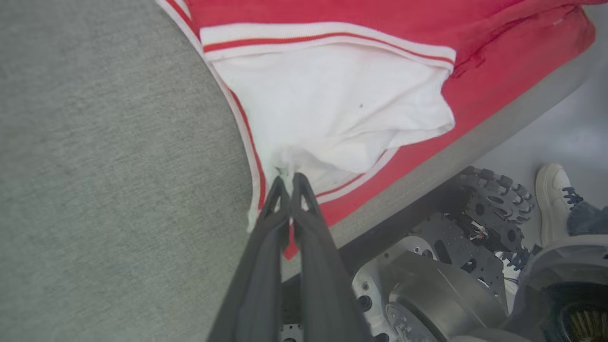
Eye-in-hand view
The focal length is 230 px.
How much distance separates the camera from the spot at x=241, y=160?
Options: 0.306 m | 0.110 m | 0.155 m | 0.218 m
0.155 m
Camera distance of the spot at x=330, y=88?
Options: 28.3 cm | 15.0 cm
15.0 cm
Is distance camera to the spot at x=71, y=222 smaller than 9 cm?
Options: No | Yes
No
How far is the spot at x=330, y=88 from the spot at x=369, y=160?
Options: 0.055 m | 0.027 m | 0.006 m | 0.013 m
0.055 m
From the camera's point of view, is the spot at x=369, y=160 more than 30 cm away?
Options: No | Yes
No
